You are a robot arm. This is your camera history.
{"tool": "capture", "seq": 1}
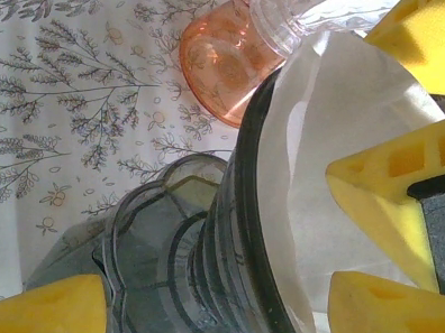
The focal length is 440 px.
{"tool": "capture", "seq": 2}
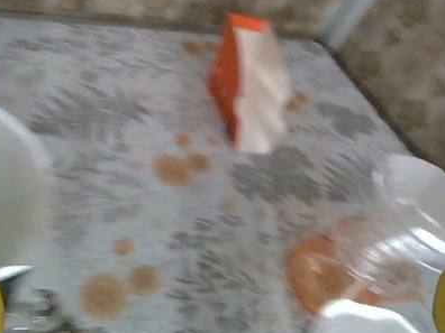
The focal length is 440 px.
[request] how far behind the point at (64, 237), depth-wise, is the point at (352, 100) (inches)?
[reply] 16.3 inches
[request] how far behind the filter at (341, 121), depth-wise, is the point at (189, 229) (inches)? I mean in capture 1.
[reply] 1.0 inches
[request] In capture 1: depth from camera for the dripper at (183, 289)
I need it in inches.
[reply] 6.2 inches
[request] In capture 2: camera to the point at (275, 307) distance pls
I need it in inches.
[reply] 18.2 inches
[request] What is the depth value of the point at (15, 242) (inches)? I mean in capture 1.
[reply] 8.7 inches
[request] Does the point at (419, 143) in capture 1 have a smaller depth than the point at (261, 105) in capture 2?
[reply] Yep
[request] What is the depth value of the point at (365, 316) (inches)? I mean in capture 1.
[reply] 3.0 inches
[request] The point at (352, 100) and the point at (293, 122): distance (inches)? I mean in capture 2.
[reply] 7.7 inches
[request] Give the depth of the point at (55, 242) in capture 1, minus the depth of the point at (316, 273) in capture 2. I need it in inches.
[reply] -11.0 inches
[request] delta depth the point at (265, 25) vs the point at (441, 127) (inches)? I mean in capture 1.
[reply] 6.3 inches
